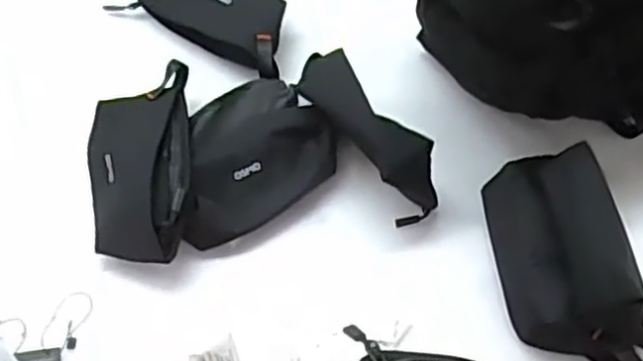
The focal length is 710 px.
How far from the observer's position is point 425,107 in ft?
2.420

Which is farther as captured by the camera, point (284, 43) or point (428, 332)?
point (284, 43)

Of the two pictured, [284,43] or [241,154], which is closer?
[241,154]

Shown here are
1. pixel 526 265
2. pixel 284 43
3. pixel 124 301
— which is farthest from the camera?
pixel 284 43

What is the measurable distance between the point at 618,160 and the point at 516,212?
0.436 feet

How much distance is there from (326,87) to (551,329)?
0.296 meters

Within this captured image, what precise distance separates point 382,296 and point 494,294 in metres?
0.100

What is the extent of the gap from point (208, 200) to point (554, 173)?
318 millimetres

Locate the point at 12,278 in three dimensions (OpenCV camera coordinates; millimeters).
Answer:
(-290, 93, 684)

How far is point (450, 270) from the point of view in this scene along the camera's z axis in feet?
2.099

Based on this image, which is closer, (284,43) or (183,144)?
(183,144)

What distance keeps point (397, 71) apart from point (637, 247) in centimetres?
30.0

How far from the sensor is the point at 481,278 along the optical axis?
628mm

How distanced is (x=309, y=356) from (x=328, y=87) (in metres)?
0.246

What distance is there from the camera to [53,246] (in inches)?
27.95

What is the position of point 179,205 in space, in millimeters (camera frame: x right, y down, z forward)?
(-128, 23, 649)

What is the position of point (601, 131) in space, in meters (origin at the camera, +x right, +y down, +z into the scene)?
(0.279, -0.050, 0.687)

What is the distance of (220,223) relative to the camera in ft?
2.191

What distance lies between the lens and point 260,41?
0.738 metres

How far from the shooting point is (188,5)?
805 millimetres

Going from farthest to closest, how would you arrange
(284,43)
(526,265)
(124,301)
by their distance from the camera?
(284,43), (124,301), (526,265)

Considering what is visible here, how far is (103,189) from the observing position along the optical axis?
2.260ft

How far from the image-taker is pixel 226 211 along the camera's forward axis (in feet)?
2.203
